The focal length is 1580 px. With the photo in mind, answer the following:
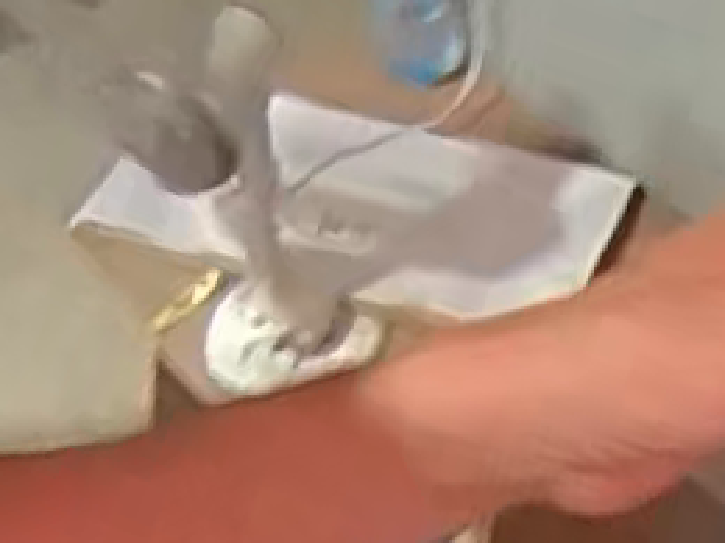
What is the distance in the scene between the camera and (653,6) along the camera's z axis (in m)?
1.337

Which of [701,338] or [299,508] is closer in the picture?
[701,338]

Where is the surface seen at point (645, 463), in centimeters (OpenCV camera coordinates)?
(6.9, 4.7, 38.1)

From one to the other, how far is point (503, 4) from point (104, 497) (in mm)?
1082

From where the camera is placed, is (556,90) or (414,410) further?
(556,90)

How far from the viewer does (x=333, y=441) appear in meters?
0.403

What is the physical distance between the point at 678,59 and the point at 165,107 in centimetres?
49.9

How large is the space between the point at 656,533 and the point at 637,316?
46.86 inches

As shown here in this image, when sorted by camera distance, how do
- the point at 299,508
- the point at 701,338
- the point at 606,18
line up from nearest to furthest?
the point at 701,338
the point at 299,508
the point at 606,18

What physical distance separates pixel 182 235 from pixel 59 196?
706 mm

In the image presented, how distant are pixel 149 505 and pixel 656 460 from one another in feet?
0.439

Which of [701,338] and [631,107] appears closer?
[701,338]

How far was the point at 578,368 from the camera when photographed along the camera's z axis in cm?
37.6

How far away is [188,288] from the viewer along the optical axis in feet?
4.654

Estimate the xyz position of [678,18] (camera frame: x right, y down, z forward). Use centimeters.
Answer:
(26.6, -21.4, 132.6)

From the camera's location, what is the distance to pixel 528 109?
4.905 feet

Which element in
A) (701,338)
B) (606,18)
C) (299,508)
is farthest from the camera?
(606,18)

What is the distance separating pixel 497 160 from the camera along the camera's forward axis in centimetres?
137.8

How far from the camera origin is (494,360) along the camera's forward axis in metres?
0.385

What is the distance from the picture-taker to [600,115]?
1.447 metres

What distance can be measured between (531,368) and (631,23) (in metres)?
1.033

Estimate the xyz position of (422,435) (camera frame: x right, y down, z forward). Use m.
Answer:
(0.015, 0.041, 0.396)

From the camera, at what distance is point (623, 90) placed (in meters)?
1.416
